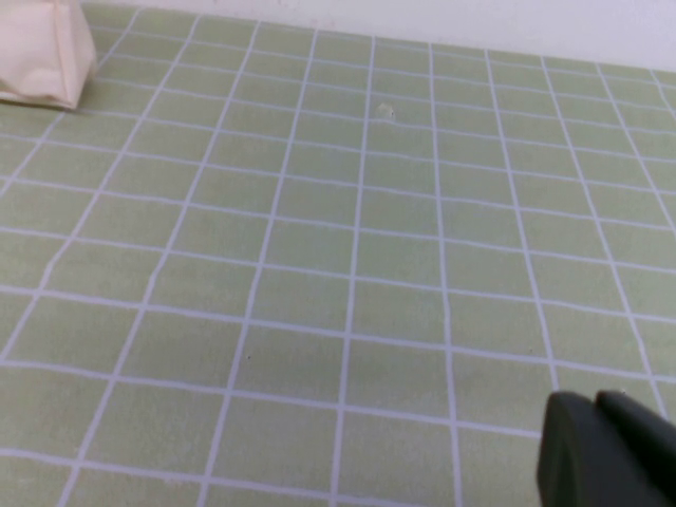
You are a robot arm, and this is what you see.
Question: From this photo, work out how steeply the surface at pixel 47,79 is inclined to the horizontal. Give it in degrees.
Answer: 82 deg.

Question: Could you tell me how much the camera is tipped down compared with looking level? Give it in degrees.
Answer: 43 deg.

